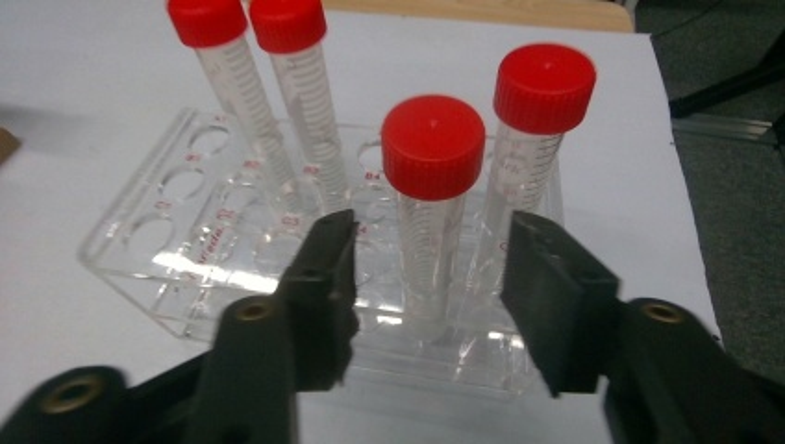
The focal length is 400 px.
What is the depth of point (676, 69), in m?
1.291
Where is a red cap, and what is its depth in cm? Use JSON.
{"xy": [432, 126], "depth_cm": 8.1}
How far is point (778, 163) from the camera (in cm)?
106.0
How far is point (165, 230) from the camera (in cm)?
13.9
